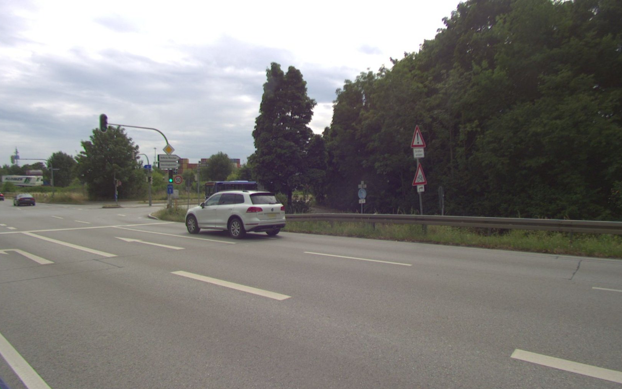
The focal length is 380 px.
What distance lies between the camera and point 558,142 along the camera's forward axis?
18352 mm

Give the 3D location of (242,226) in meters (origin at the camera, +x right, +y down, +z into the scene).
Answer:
(-2.38, 1.07, 13.05)

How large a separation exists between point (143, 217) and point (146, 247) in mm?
17853

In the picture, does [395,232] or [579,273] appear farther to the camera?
[395,232]

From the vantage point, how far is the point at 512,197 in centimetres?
2069

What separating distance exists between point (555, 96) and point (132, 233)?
2202cm

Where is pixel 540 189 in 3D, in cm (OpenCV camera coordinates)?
(1158, -27, 1977)

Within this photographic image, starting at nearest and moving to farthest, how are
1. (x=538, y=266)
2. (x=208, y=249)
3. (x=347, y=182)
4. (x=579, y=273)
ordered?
(x=579, y=273) → (x=538, y=266) → (x=208, y=249) → (x=347, y=182)

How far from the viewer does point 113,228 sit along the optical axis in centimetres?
1897

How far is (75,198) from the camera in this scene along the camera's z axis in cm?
5856

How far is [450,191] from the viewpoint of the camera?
77.0ft

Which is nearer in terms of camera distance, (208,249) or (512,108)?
(208,249)

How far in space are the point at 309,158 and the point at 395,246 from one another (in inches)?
688

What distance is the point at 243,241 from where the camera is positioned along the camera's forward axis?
41.9ft

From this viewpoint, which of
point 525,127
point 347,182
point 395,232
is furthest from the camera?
point 347,182

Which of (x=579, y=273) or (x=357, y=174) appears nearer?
(x=579, y=273)

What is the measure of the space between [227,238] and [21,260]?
620 centimetres

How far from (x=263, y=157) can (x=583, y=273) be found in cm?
2233

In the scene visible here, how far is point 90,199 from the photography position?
55.0 metres

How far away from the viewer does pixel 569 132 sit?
17.9 metres

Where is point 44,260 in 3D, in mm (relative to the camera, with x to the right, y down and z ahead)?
(-6447, 1543, 8987)

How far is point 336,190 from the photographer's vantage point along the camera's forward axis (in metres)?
35.7

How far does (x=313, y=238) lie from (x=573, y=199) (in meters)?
13.1
